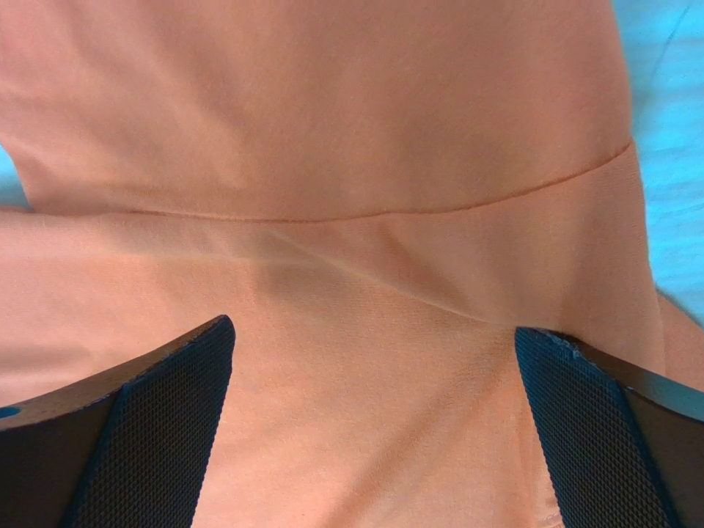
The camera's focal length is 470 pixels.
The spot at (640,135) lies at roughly 12 centimetres from the camera.
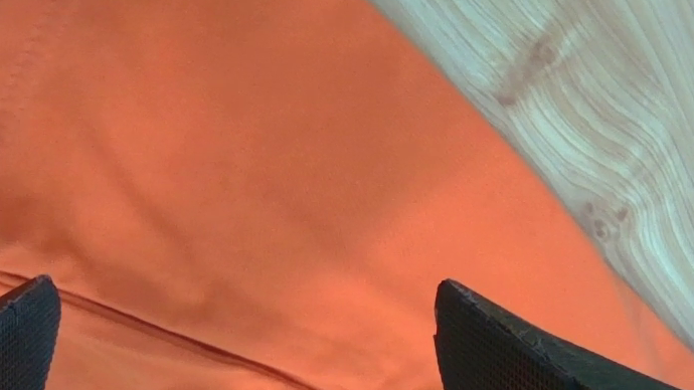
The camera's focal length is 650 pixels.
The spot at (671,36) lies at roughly 25 centimetres from the camera.
